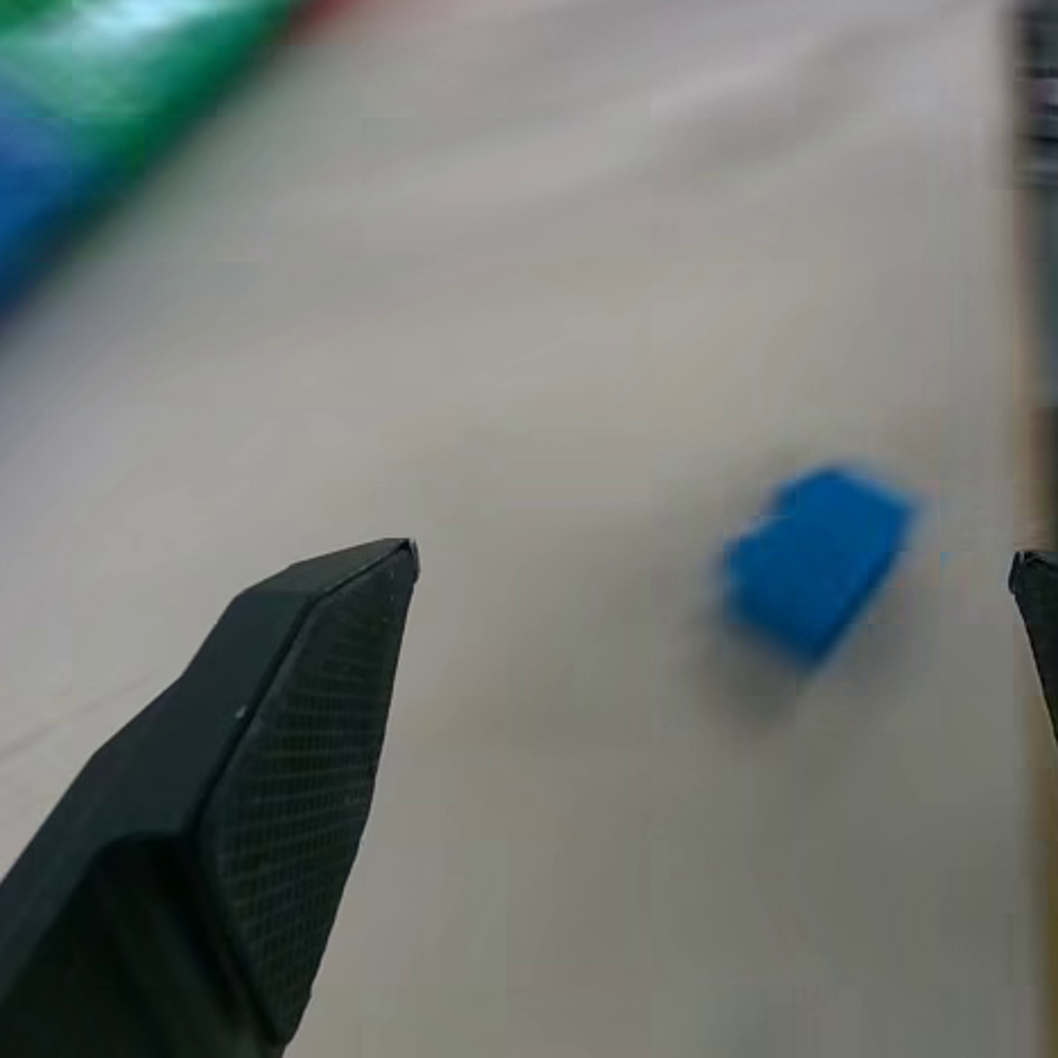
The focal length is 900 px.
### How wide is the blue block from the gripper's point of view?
A grasp on the blue block requires a jaw opening of about 2.4 cm.

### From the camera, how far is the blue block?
The blue block lies at roughly 15.4 cm from the camera.

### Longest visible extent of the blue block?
The maximum extent of the blue block is roughly 3.5 cm.

